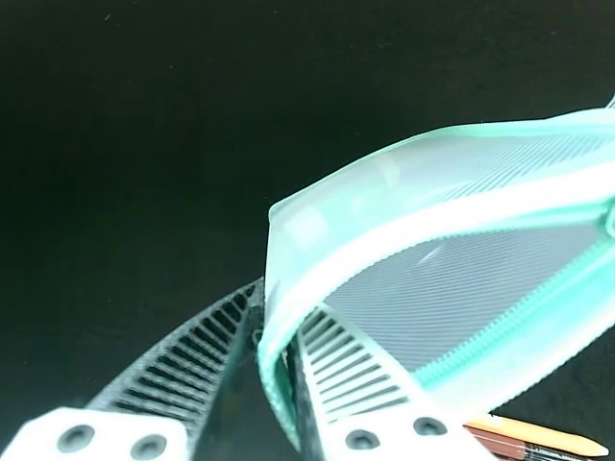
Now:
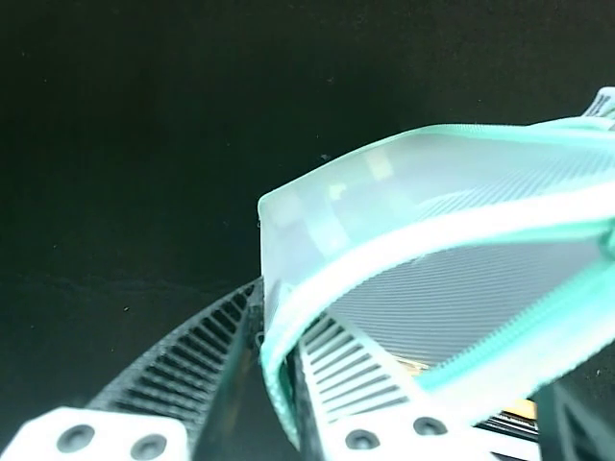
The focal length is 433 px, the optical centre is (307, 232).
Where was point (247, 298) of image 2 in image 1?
on the gripper
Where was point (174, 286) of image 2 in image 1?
hidden
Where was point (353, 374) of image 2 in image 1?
on the gripper
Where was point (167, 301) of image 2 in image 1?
hidden
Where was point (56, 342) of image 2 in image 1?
hidden
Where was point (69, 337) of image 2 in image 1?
hidden
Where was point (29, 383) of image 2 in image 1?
hidden
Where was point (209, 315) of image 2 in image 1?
on the gripper
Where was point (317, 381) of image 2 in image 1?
on the gripper
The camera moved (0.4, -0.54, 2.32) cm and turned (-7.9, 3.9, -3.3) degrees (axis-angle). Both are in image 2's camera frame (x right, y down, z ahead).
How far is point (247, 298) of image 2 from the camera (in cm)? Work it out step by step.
Match in image 1: it moves with the camera, so can't triangulate
Depth by eye ≈ 12.6 cm
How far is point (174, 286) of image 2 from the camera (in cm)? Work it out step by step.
Match in image 1: hidden, so can't triangulate
Depth by eye ≈ 28.4 cm
